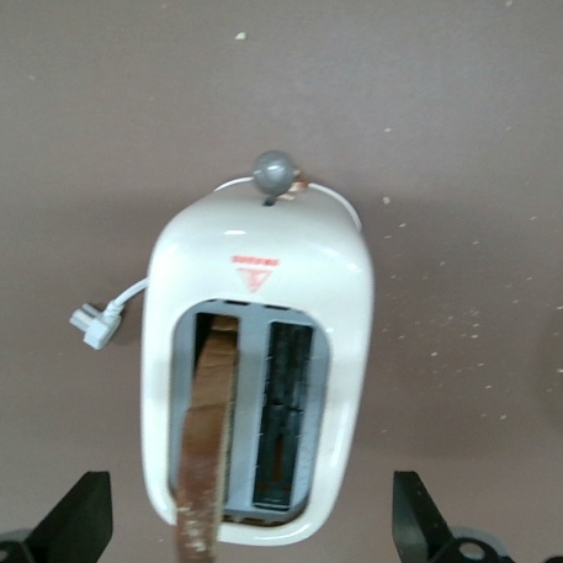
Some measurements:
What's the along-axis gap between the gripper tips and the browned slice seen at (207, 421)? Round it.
6 centimetres
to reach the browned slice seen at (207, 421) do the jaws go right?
no
